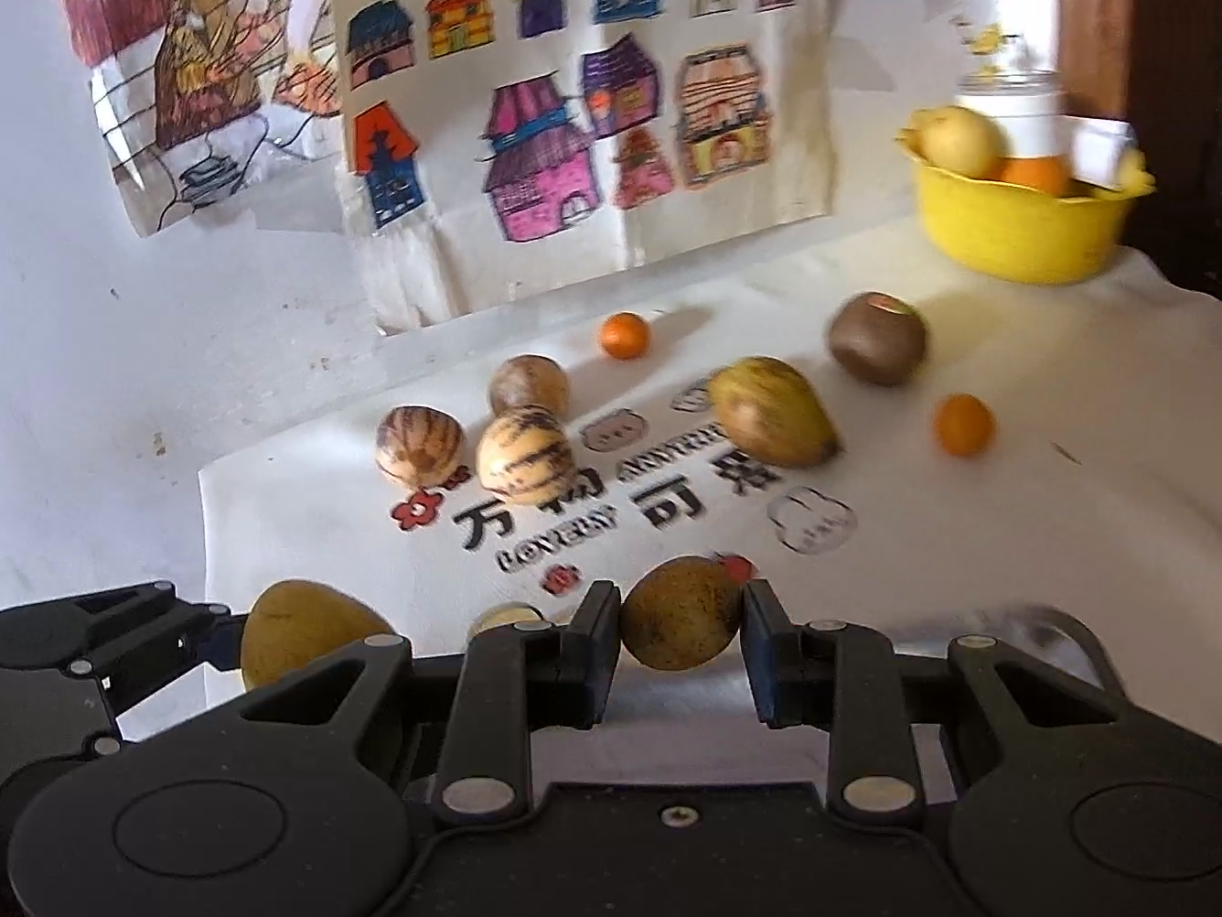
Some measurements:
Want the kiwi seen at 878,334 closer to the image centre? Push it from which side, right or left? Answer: right
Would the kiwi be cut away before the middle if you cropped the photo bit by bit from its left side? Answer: no
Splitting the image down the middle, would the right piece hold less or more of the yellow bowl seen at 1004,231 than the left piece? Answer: more
